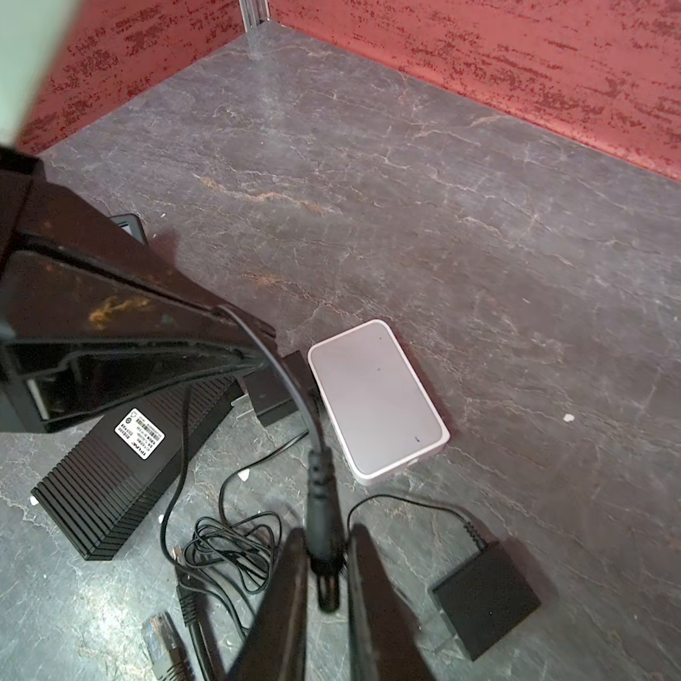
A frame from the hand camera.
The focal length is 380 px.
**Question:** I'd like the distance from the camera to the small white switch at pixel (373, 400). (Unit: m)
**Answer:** Relative to the camera, the small white switch at pixel (373, 400) sits at a depth of 0.28 m.

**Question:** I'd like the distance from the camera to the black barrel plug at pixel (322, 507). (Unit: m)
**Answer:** Relative to the camera, the black barrel plug at pixel (322, 507) sits at a depth of 0.09 m.

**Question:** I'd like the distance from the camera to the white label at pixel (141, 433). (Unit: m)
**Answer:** Relative to the camera, the white label at pixel (141, 433) sits at a depth of 0.28 m.

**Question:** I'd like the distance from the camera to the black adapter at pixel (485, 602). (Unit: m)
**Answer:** Relative to the camera, the black adapter at pixel (485, 602) sits at a depth of 0.21 m.

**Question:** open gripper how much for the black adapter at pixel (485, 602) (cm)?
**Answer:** Side to side, the width of the black adapter at pixel (485, 602) is about 5 cm.

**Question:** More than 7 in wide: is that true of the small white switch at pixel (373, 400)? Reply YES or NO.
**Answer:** NO

